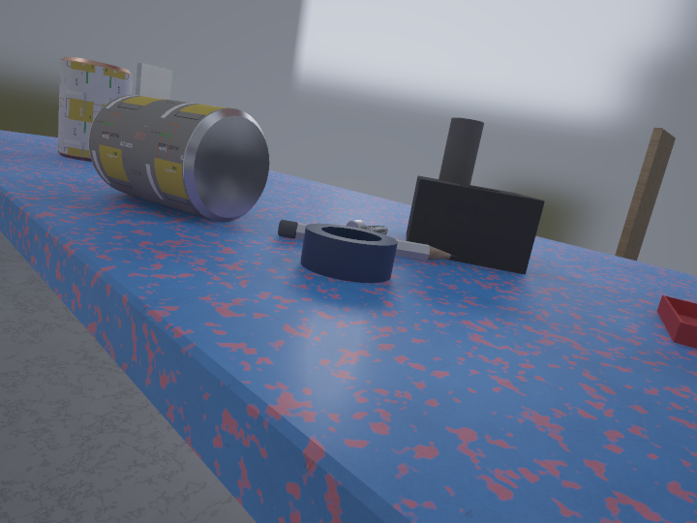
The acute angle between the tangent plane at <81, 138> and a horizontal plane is 90°.
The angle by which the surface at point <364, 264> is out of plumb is 0°.
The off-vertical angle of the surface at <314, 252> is 0°.
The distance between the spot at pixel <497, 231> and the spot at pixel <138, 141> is 24.1 cm.
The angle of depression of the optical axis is 13°.
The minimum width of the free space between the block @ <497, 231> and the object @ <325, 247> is 6.4 cm.
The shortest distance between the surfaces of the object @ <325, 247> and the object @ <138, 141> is 8.2 cm.
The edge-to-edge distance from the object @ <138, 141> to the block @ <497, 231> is 10.6 cm.
